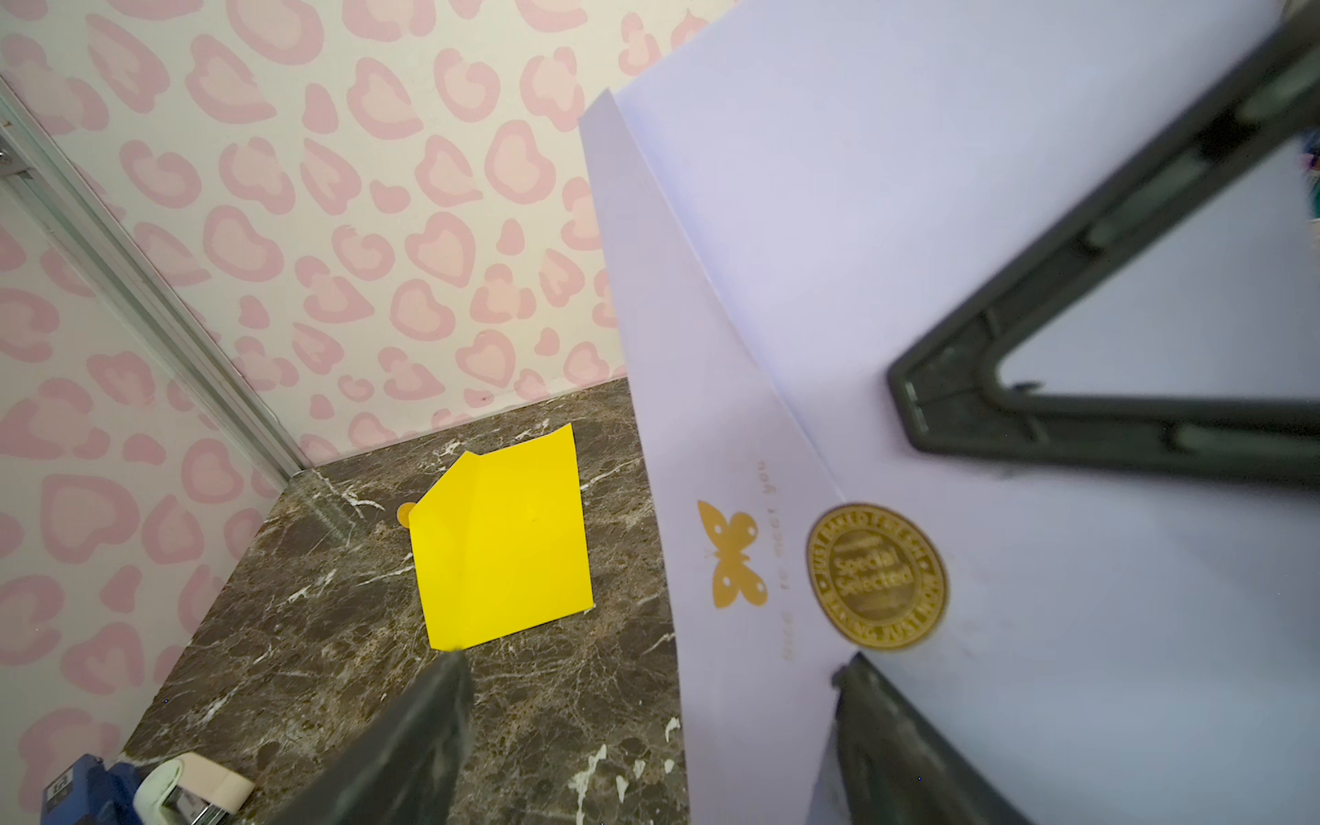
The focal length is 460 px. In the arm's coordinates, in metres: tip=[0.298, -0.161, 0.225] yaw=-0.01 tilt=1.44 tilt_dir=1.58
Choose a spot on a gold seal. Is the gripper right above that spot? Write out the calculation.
Gold seal: at (882, 620)
Where the gripper would land: below the image
Offset right in the image ≈ 0.044 m
Offset up in the image ≈ -0.004 m
Image right, in the arm's axes = (cos(yaw), sin(yaw)) = (cos(-0.01), sin(-0.01)) = (1.000, -0.010)
Image up, in the arm's axes = (-sin(yaw), cos(yaw)) = (0.010, 1.000)
Move = offset right × image right + offset up × image up = 0.044 × (1.000, -0.010) + (-0.004) × (0.010, 1.000) = (0.044, -0.004) m
New position = tip + move = (0.298, -0.161) + (0.044, -0.004) = (0.342, -0.165) m
Distance to move = √(0.044² + (-0.004)²) = 0.044 m
Lined up (within 0.02 m)? 0.044 ≥ 0.02, so no
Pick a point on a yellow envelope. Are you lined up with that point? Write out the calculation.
Yellow envelope: at (497, 531)
Where the gripper would land: below the image
Offset right in the image ≈ -0.170 m
Offset up in the image ≈ 0.244 m
Image right, in the arm's axes = (cos(yaw), sin(yaw)) = (cos(-0.01), sin(-0.01)) = (1.000, -0.010)
Image up, in the arm's axes = (-sin(yaw), cos(yaw)) = (0.010, 1.000)
Move = offset right × image right + offset up × image up = -0.170 × (1.000, -0.010) + 0.244 × (0.010, 1.000) = (-0.168, 0.246) m
New position = tip + move = (0.298, -0.161) + (-0.168, 0.246) = (0.130, 0.085) m
Distance to move = √((-0.168)² + 0.246²) = 0.298 m
Lined up (within 0.02 m)? 0.298 ≥ 0.02, so no
